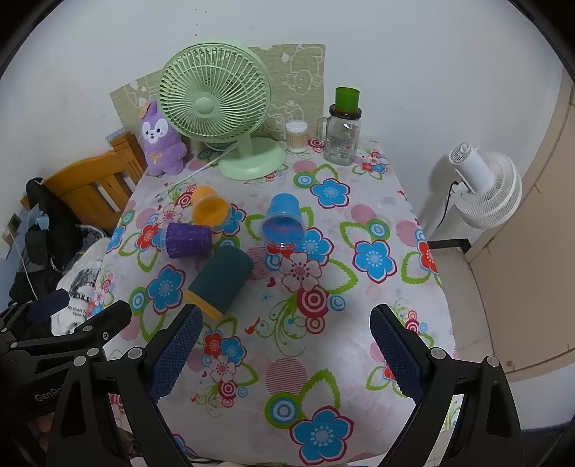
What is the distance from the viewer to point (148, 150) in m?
0.475

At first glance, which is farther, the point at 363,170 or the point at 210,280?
the point at 363,170

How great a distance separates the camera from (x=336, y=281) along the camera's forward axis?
34.7cm

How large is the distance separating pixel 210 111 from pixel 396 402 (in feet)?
1.798

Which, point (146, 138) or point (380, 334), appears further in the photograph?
point (146, 138)

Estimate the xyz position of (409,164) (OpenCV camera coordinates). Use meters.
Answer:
(0.440, -0.288, 0.661)

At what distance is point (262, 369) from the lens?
11.01 inches

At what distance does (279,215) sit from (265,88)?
0.724 ft

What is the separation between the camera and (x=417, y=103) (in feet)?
1.530

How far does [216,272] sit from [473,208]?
0.738 metres

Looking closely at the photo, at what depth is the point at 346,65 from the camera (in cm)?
40.4

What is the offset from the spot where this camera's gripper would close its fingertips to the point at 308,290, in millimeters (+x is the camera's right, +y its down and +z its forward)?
(35, 34, 214)

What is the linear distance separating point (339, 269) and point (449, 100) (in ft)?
2.120

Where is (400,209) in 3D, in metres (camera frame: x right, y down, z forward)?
(0.248, -0.078, 0.426)

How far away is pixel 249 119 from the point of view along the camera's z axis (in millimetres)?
350

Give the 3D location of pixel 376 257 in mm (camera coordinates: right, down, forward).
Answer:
(159, 21, 367)

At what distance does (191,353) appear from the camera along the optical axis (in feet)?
0.961

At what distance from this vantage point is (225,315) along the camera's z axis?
0.328 m

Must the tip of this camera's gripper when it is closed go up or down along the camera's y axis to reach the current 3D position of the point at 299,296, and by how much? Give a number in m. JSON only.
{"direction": "down", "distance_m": 0.043}

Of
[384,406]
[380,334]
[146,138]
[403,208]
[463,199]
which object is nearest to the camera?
[380,334]

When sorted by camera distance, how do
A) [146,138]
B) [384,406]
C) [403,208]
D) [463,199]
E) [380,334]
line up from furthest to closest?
[463,199], [146,138], [403,208], [384,406], [380,334]

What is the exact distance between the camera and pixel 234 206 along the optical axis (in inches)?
17.84

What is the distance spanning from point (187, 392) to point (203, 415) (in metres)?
0.043

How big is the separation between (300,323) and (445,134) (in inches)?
29.67

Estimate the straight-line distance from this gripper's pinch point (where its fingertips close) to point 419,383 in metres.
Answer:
0.087

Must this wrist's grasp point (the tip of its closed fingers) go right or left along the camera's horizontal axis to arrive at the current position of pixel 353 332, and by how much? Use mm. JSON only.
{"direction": "right", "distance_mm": 99}

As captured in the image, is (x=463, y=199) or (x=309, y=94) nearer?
(x=309, y=94)
